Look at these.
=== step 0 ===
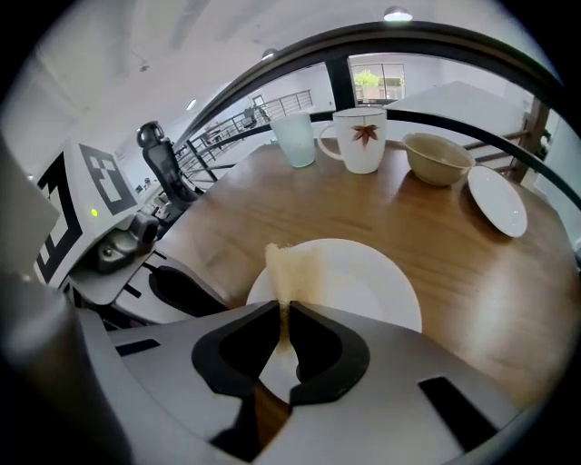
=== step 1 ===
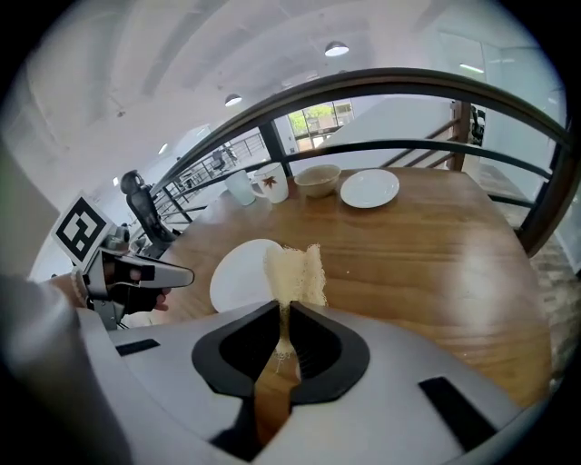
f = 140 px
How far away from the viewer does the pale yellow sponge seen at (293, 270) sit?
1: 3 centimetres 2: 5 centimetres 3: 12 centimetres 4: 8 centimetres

3: 12 centimetres

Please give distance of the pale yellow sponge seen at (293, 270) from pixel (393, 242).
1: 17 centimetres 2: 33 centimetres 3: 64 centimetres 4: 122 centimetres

1: 17 centimetres

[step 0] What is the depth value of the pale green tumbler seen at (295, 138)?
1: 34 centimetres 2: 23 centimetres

2: 23 centimetres

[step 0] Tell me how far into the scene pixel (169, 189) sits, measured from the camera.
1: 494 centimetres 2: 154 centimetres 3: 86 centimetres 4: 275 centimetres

3: 86 centimetres

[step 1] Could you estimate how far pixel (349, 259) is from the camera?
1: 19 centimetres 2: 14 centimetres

1: 19 centimetres

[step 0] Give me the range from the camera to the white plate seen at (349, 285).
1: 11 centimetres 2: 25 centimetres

1: 11 centimetres

